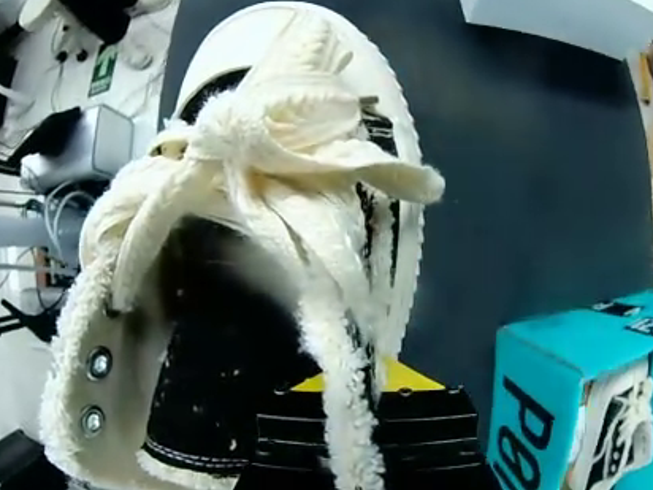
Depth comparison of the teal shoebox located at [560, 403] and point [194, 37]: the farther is point [194, 37].
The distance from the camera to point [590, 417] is 31.3 centimetres.
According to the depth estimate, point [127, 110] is 110.3 centimetres from the camera.
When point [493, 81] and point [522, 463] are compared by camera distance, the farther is point [493, 81].
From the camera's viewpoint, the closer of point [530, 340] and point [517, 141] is point [530, 340].
